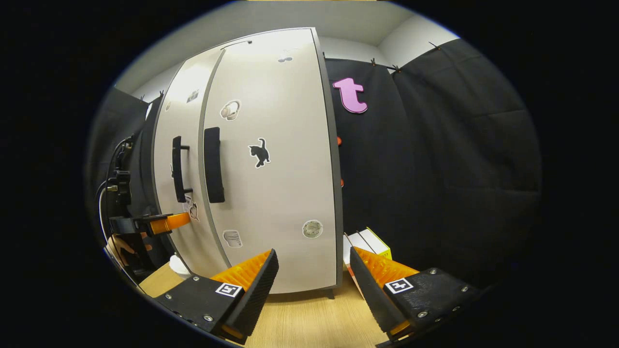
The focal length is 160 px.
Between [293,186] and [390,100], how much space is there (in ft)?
3.101

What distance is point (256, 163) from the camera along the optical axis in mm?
278

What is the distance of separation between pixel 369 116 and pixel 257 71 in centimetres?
74.1

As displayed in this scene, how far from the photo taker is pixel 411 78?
2.211 ft

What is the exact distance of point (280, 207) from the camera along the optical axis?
298mm

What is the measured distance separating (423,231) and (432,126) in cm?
73.7

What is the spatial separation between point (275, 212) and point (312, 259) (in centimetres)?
17.0

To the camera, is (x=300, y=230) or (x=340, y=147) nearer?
(x=300, y=230)

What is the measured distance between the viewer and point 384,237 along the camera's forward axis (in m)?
0.823

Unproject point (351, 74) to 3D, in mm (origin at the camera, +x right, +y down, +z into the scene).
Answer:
(284, -803, 803)

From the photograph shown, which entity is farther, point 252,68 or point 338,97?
point 338,97

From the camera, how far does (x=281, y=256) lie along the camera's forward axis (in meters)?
0.311

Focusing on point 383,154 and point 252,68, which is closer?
point 252,68

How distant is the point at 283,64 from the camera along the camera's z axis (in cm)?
26.8

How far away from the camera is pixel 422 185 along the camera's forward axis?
0.751 m

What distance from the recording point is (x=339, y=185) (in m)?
0.336

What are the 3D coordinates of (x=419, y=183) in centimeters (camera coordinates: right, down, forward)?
(66.2, 4.3, 76.8)

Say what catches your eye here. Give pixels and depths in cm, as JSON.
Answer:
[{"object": "shoe cabinet", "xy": [257, 159], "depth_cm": 27.7}]
